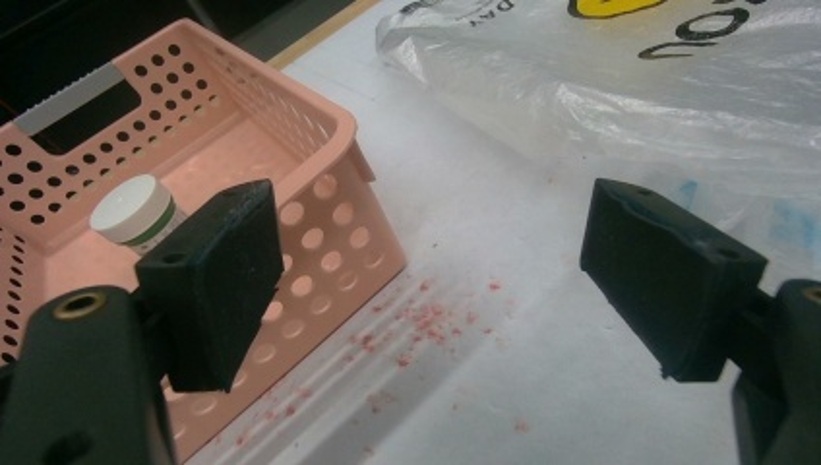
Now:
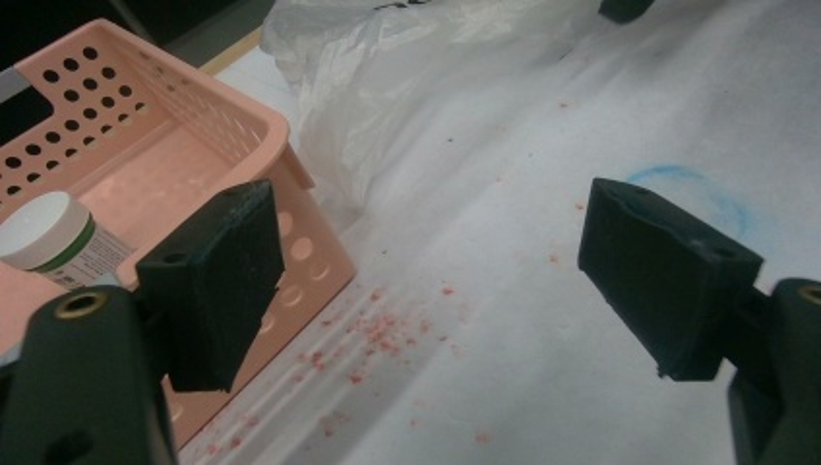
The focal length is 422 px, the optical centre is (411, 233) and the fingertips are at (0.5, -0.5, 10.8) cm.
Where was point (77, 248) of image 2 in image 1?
[160, 226]
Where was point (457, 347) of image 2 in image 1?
[501, 340]
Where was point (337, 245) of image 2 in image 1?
[392, 235]
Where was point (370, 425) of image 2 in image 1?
[415, 406]
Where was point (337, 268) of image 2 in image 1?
[390, 258]
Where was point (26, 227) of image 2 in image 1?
[119, 206]
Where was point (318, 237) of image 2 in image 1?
[374, 227]
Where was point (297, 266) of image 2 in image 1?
[353, 253]
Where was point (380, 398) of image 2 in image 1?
[425, 382]
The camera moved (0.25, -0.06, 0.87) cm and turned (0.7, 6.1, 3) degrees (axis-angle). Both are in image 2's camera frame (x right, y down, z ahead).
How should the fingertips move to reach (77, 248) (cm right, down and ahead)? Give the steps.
In image 1: (160, 226)
Lens distortion: small, but the parallax is too slight for a reliable depth
Depth ≈ 20.2 cm
Right of the camera ≈ -16.2 cm
Down from the camera ≈ 0.7 cm
Offset = (right, down, depth) − fingertips = (-16.2, 0.7, 20.2) − (0.5, -0.5, 10.8) = (-16.7, 1.2, 9.4) cm
Would closing now pinch that exact spot? no
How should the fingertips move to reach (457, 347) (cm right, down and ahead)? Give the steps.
In image 1: (501, 340)
Lens distortion: small
Without the rotation = (501, 340) rotated by (-0.7, -6.1, -3) degrees = (461, 340)
Parallax in y = 340 − 347 = -7 px, too small to triangulate
Depth ≈ 15.9 cm
Right of the camera = (x − centre x) × depth / focal length = (457 − 411) × 15.9 / 422 = 1.7 cm
Down from the camera = (y − centre y) × depth / focal length = (347 − 233) × 15.9 / 422 = 4.3 cm
Offset = (right, down, depth) − fingertips = (1.7, 4.3, 15.9) − (0.5, -0.5, 10.8) = (1.2, 4.8, 5.1) cm
Would closing now pinch that exact spot? no
